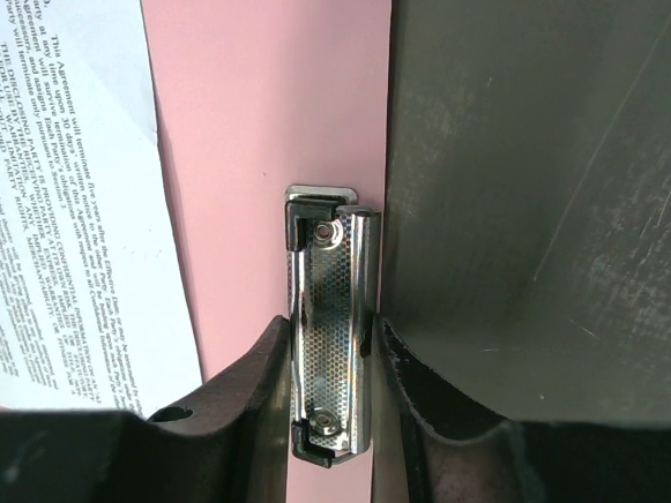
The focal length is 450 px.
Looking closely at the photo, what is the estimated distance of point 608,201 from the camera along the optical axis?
113 mm

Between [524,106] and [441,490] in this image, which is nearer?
[441,490]

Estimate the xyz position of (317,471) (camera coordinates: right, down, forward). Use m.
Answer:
(-0.008, 0.090, 0.183)

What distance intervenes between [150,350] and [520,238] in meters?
0.164

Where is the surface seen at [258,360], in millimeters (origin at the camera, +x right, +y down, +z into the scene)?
(-18, 25, 103)

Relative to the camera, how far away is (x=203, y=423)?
2.63 inches

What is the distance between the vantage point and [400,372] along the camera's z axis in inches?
3.79

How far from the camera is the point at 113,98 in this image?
171 millimetres

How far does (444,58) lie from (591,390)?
102 millimetres

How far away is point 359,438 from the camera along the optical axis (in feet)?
0.519

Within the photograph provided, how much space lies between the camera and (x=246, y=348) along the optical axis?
180 millimetres

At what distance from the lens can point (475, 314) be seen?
136mm

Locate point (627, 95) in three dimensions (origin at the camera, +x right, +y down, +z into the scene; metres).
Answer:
(0.069, -0.037, 0.105)

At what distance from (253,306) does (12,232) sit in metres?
0.134

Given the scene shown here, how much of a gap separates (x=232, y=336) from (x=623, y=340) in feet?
0.442

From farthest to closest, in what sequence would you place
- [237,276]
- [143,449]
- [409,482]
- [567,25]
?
[237,276] → [567,25] → [409,482] → [143,449]

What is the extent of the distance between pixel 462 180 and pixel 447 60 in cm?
3.2

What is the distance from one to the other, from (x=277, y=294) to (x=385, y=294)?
1.65 inches

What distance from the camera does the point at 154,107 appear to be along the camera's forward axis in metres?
0.166

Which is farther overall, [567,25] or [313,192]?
[313,192]

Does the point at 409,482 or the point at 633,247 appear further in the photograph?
the point at 633,247

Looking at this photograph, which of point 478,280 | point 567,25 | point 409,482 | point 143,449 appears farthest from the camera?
point 478,280

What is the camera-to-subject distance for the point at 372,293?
0.144 metres
